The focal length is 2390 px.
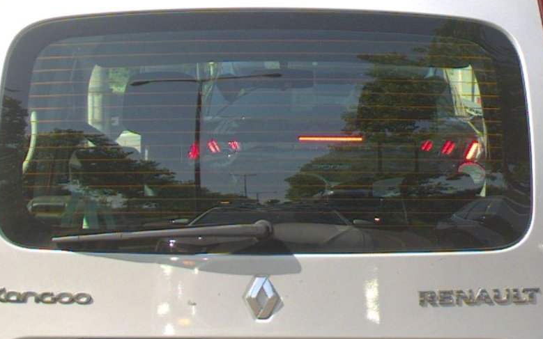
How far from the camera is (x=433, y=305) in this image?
538 cm

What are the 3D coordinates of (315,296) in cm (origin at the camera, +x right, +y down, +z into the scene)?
(10, 28, 534)

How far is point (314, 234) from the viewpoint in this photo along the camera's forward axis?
537 cm

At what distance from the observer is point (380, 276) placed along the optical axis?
209 inches

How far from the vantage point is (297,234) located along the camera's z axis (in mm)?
5341

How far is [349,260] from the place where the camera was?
5389mm

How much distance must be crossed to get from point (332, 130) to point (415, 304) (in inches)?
17.0

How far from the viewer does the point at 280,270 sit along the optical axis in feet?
17.6

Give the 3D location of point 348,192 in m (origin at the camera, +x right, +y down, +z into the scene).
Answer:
(0.18, 0.05, 5.42)

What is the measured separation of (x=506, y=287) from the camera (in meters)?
5.39

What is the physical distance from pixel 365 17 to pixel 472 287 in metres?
0.65

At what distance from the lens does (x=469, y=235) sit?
5355 millimetres

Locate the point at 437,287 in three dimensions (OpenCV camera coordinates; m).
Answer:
(0.37, 0.26, 5.35)

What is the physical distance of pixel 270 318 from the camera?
205 inches
